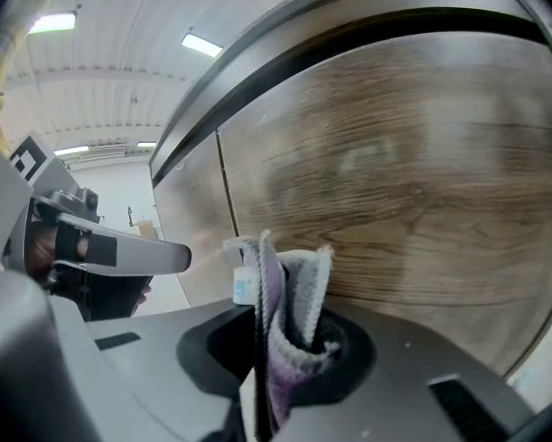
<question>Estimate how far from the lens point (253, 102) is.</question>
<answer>126 millimeters</answer>
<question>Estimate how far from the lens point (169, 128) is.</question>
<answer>237 millimeters</answer>
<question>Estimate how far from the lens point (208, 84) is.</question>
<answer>151 millimeters</answer>
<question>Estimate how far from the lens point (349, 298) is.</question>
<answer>118 millimeters</answer>
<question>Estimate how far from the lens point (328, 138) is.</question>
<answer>98 millimeters</answer>
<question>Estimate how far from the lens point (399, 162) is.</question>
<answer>75 millimeters</answer>
